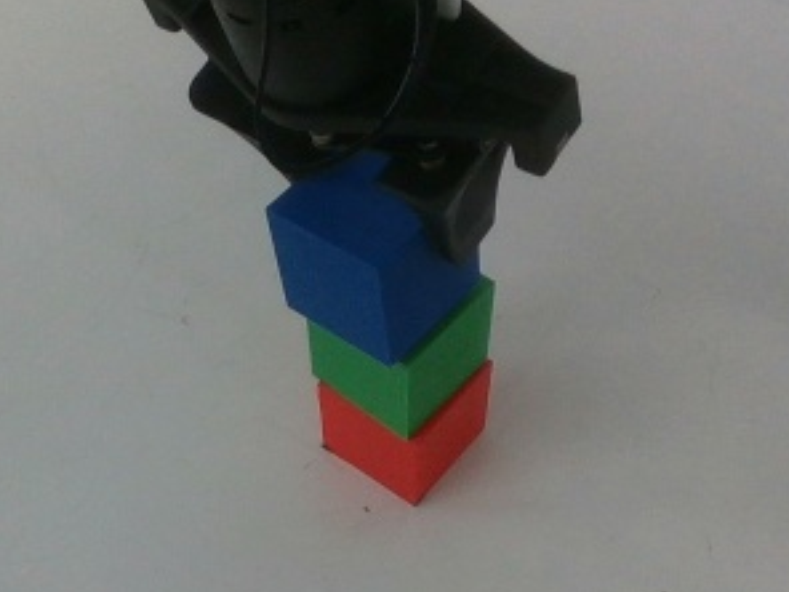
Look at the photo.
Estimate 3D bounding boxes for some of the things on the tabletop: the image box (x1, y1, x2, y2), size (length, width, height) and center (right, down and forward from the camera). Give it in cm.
- red cube: [317, 360, 493, 504]; [6.8, 3.4, 4.9]; [0.3, 5.9, 49.0] cm

